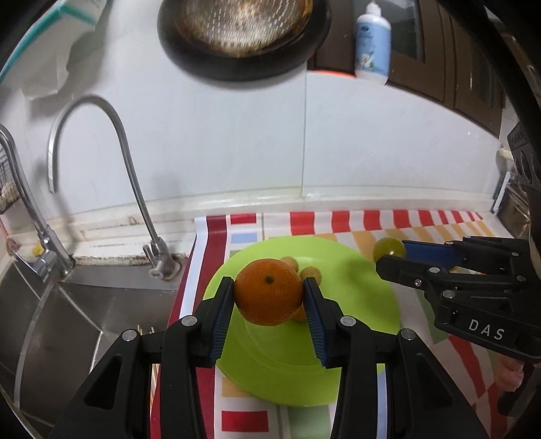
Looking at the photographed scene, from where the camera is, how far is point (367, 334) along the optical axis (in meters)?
0.069

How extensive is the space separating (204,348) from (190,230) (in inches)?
11.40

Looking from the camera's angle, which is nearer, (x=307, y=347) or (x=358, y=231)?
(x=307, y=347)

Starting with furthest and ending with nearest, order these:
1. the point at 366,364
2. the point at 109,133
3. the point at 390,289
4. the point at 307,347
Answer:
the point at 109,133, the point at 390,289, the point at 307,347, the point at 366,364

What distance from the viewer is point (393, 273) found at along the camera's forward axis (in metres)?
0.123

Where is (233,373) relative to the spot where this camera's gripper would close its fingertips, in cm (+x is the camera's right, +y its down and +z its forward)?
(-3.0, 9.0, 1.7)

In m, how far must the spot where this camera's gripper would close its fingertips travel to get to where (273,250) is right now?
0.148

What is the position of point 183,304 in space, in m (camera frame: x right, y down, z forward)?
(-0.104, 0.092, 0.227)

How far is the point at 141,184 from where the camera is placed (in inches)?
11.67

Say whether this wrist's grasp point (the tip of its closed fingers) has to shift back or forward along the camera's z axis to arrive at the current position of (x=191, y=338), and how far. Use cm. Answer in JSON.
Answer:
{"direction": "back", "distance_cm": 5.9}

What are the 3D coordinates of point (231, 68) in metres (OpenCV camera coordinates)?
(-0.044, -0.194, 0.192)

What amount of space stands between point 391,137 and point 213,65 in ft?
0.962

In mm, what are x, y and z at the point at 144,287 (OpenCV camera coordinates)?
(-184, 88, 263)

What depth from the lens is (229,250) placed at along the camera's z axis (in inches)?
11.97

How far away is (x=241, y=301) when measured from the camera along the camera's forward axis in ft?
0.346

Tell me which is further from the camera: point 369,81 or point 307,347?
point 369,81

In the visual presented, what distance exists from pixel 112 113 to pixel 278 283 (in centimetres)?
21.2

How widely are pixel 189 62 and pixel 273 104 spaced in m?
0.129

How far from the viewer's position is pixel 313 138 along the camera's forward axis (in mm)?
282

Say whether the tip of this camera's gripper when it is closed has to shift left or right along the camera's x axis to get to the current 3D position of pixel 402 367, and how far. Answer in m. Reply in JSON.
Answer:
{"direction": "right", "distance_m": 0.049}

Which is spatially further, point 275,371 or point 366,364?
point 275,371

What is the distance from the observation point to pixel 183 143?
0.876 ft

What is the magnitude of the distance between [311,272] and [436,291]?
15.8cm

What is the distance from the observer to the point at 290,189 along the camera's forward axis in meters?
0.332

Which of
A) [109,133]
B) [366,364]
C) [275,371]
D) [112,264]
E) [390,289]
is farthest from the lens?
[112,264]

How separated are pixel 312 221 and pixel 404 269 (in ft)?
0.745

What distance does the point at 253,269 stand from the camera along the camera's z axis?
0.109m
